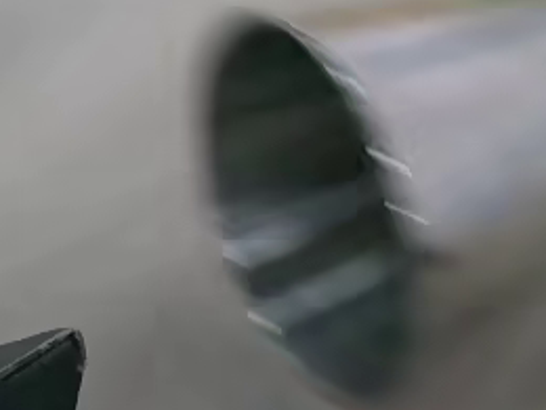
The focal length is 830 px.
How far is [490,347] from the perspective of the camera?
134mm

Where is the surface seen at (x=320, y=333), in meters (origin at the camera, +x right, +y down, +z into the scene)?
(0.008, 0.022, 0.137)

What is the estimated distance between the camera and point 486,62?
127 millimetres

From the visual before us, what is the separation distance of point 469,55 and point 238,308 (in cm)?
5.8

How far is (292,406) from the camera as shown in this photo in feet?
0.423

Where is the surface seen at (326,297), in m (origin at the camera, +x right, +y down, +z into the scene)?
(0.009, 0.016, 0.141)

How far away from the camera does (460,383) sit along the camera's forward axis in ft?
0.424

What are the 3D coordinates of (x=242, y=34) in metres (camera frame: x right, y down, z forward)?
(-0.005, -0.026, 0.132)

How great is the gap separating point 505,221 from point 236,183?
4.8cm

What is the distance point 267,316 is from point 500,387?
40mm

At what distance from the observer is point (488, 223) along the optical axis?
117 millimetres

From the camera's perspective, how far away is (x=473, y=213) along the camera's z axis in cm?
11.6

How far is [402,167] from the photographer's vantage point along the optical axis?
11.2 cm

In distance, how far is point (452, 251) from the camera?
114 mm

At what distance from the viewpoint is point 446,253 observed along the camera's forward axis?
113 mm
